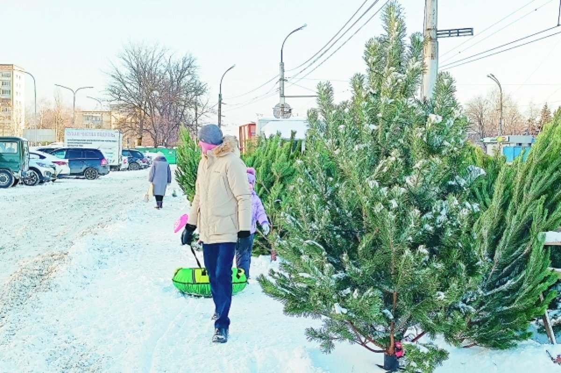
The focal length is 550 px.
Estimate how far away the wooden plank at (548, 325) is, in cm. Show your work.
Opposite edges: (544, 312), (555, 344)
Real span ≈ 25.5 cm
Apparent span = √((555 - 544)² + (344 - 312)²) = 34 px
Depth = focal length × real span / apparent span = 550 × 25.5 / 34 = 412.5 cm
